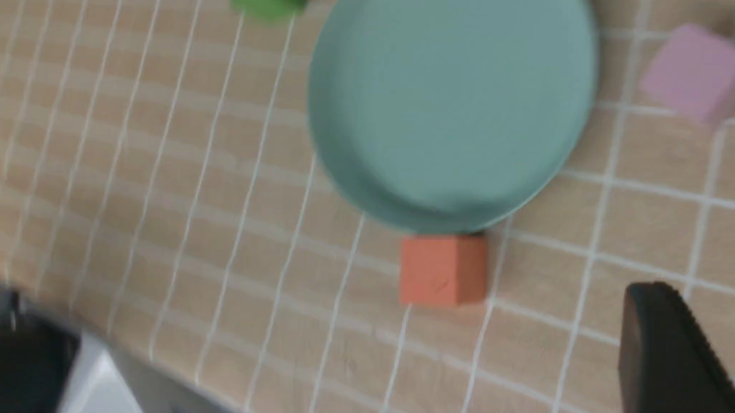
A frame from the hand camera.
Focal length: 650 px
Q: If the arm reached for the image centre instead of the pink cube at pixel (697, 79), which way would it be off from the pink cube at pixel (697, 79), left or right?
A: left
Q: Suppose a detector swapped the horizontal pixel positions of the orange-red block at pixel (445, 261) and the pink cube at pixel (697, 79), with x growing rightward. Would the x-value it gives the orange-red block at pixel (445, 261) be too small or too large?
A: too large
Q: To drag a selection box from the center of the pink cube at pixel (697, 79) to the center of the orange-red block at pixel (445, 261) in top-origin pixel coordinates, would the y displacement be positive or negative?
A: positive
